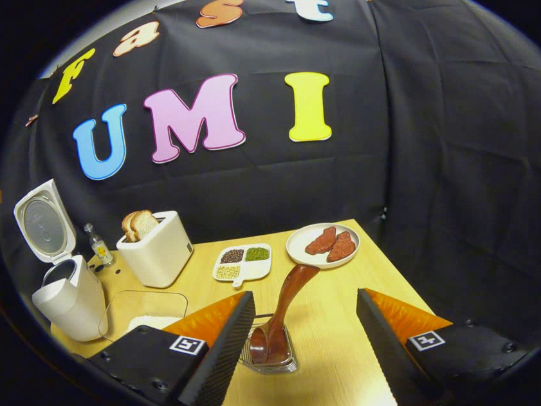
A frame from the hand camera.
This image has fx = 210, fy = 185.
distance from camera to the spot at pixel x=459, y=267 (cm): 47.5
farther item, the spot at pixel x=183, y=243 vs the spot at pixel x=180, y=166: spot at pixel x=180, y=166
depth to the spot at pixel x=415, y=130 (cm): 59.9
